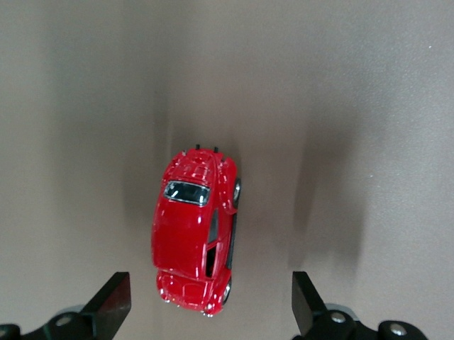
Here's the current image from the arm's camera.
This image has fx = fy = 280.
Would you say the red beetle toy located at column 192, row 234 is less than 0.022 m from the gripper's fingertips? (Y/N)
N
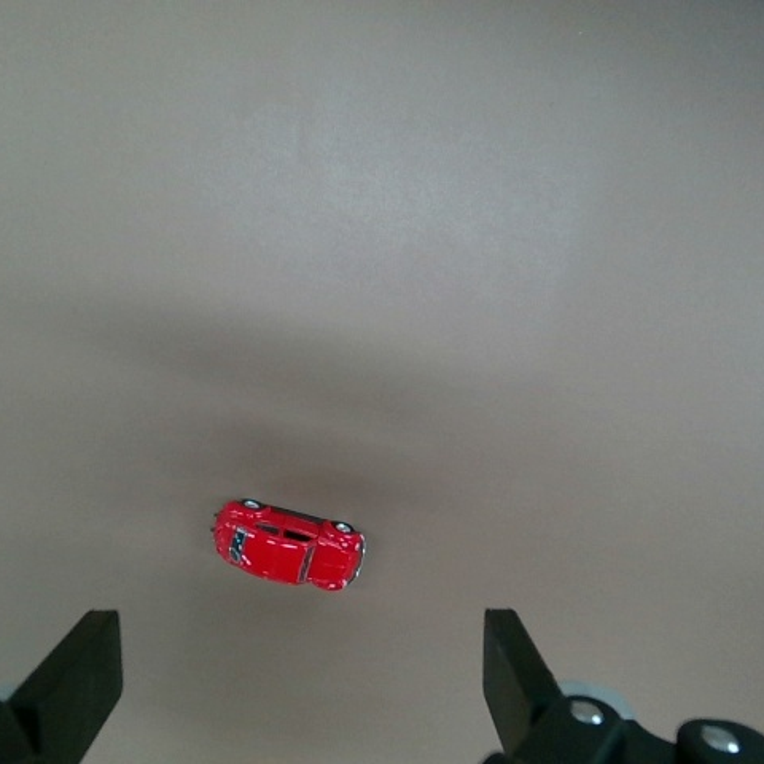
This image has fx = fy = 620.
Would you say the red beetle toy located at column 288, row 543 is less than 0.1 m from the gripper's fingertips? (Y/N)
N
